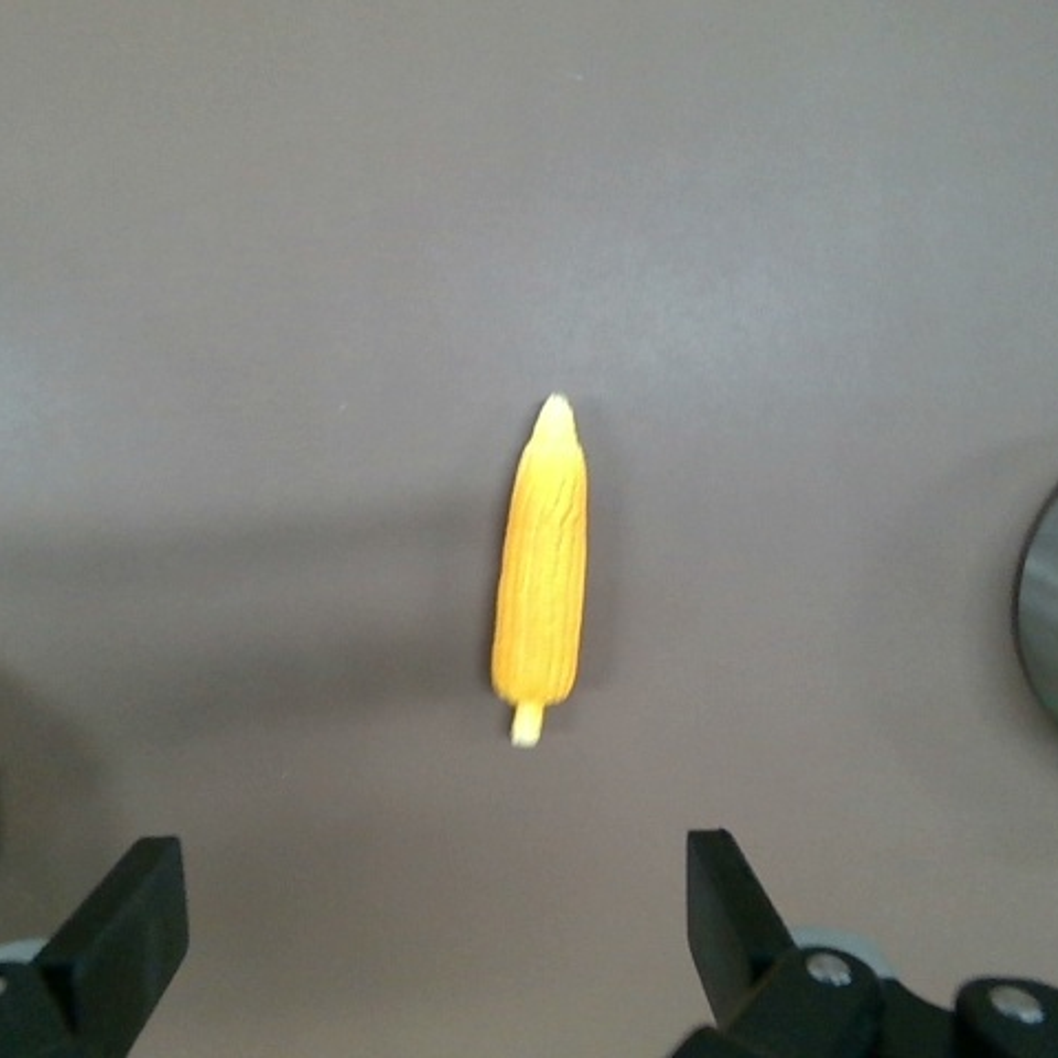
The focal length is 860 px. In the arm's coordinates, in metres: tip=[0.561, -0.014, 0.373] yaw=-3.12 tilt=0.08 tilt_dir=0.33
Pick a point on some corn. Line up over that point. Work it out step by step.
Corn: pixel (545, 538)
Where the gripper would land: (512, 555)
Error right in the image ~ 0.019 m
Error up in the image ~ 0.011 m
Image right, in the arm's axes = (cos(yaw), sin(yaw)) = (cos(-3.12), sin(-3.12)) = (-1.000, -0.022)
Image up, in the arm's axes = (-sin(yaw), cos(yaw)) = (0.022, -1.000)
Move = error right * image right + error up * image up = 0.019 * (-1.000, -0.022) + 0.011 * (0.022, -1.000) = (-0.019, -0.011) m
Goal = tip + move = (0.561, -0.014) + (-0.019, -0.011) = (0.542, -0.025) m
Distance to move = sqrt((-0.019)**2 + (-0.011)**2) = 0.022 m
Lined up already (within 0.02 m)? 0.022 >= 0.02, so no
